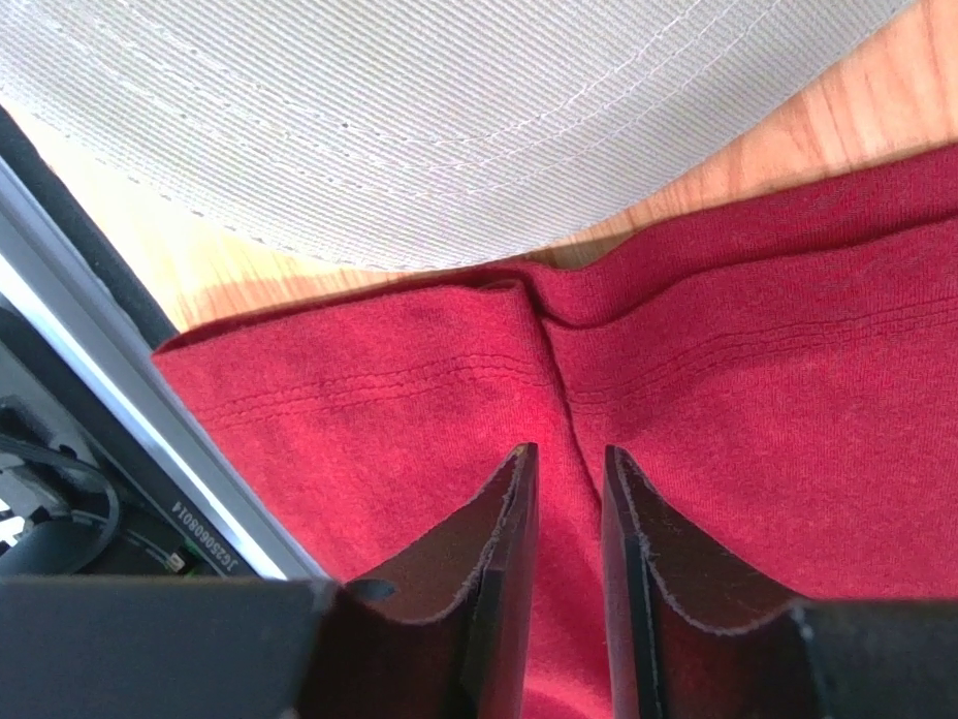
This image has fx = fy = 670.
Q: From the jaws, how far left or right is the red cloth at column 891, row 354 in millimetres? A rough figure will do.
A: right by 70 mm
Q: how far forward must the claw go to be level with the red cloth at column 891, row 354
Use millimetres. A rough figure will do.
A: about 16 mm
